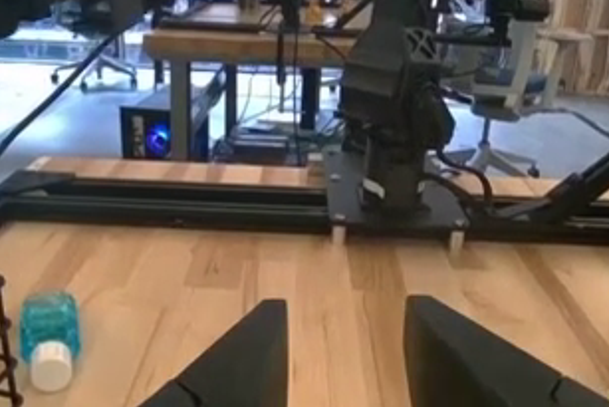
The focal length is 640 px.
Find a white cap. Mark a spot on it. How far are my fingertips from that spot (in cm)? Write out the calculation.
Where the fingertips would meet: at (353, 315), depth ~ 11.0 cm
White cap: at (54, 358), depth ~ 37.5 cm
Ahead = object depth - fingertip depth = 37.5 - 11.0 = 26.5 cm
Right of the fingertips ~ -15.0 cm
Down from the fingertips ~ 7.2 cm
Straight-line distance = sqrt(ahead**2 + right**2 + down**2) = sqrt(26.5**2 + (-15.0)**2 + 7.2**2) = 31.3 cm
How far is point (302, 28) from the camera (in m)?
1.852
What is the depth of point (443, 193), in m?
0.623
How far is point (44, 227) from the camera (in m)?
0.589
